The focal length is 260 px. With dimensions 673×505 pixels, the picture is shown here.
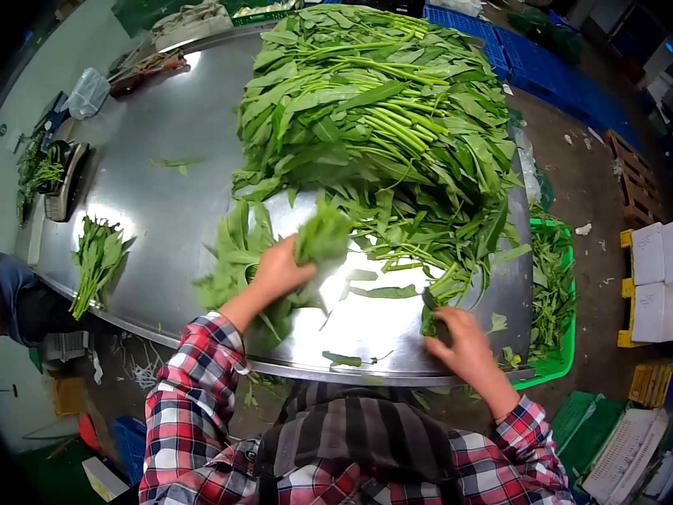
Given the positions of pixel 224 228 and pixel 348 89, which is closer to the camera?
pixel 348 89

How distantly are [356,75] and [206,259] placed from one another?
0.471 meters

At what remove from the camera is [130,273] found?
529mm

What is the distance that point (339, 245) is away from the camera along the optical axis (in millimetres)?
416

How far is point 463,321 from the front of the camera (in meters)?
0.344

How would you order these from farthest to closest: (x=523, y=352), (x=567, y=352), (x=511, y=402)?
(x=567, y=352) → (x=523, y=352) → (x=511, y=402)

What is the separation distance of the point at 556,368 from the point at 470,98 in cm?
92.9

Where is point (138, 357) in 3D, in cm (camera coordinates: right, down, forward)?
(-129.0, 66.7, 120.1)

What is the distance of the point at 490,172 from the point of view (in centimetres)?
33.0

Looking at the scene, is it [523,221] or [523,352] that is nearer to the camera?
[523,352]

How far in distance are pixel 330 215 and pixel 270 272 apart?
0.418 feet

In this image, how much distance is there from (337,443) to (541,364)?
0.940 m

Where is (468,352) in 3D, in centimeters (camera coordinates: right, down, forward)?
(18.4, 14.3, 31.3)

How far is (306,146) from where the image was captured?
1.264ft

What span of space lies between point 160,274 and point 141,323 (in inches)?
5.45

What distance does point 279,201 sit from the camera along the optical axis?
0.540 meters

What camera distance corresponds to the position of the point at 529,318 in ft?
1.493

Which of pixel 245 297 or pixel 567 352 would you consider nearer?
pixel 245 297

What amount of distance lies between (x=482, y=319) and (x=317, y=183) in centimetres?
44.6

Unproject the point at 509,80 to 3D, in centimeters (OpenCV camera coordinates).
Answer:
(132.5, -136.4, 134.5)

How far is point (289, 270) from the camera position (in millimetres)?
397

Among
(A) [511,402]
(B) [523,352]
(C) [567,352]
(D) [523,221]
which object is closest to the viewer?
(A) [511,402]

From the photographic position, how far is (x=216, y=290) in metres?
0.456
